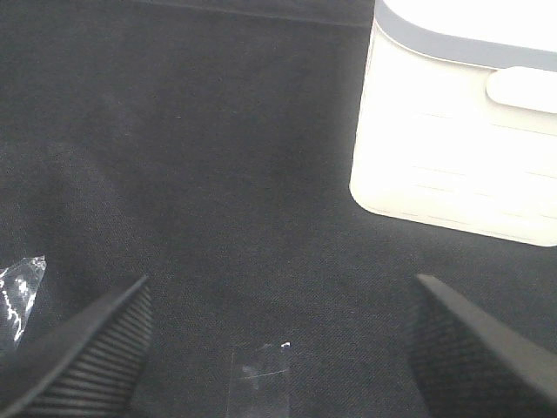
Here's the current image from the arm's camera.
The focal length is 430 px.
Input: Roughly how far is the white container seen at [461, 131] from point [443, 85] in the actual scene? Roughly is fine.
Output: About 2 inches.
Input: From the camera, how far is point [349, 194]? Roughly is fine.
Output: About 18 inches.
Input: Can you see whether point [240, 185] or point [443, 85] is farther from the camera?
Output: Point [240, 185].
Input: Estimate how far from the lens the white container seen at [461, 131] is. Roughly is fine.
Output: About 13 inches.
Input: which one is more distant point [203, 394] or point [57, 271]
Output: Point [57, 271].
Input: what is distance of point [362, 320] to the camera
Roughly is fine.
Output: About 15 inches.
